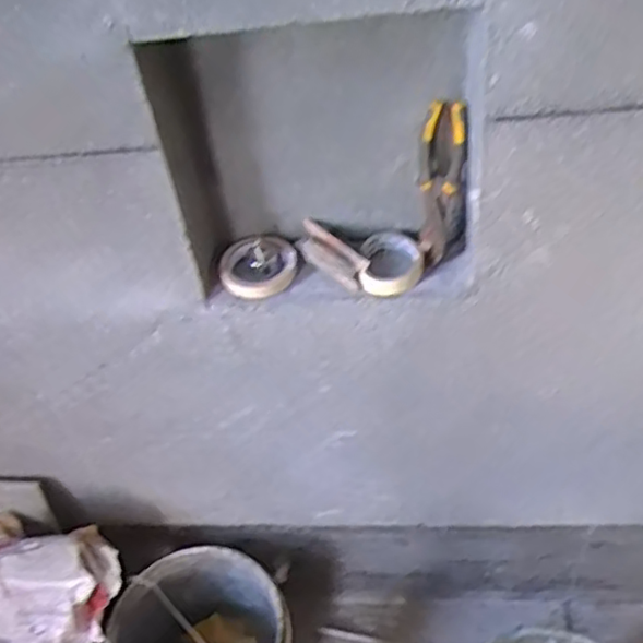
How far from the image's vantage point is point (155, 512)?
125.9 centimetres

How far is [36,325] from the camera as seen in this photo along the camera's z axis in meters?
0.949

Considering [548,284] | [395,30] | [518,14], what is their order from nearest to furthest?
[518,14] → [395,30] → [548,284]

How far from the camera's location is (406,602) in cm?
148.1

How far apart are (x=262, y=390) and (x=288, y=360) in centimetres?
8.1

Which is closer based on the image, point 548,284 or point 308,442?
point 548,284

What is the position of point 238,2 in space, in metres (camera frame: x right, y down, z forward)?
(-0.078, -0.298, 0.672)

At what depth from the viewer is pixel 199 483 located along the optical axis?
1218mm

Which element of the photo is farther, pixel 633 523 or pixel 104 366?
pixel 633 523

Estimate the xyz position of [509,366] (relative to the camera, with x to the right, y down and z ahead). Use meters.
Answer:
(0.258, 0.062, 0.983)

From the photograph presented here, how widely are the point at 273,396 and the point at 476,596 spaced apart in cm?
74.1

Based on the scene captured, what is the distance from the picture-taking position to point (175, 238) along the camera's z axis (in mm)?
842

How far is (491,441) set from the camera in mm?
1110

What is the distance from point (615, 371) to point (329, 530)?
609mm

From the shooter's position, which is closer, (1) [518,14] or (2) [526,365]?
(1) [518,14]

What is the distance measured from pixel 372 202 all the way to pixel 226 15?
33.0cm

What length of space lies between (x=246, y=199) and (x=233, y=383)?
0.882 feet

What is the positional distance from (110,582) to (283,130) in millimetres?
798

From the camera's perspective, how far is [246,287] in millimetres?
910

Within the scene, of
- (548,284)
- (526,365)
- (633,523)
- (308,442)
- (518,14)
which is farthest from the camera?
(633,523)

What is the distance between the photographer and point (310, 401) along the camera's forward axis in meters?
1.048

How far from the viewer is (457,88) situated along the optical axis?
2.676 feet

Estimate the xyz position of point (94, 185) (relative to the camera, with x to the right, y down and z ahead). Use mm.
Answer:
(-252, -151, 784)
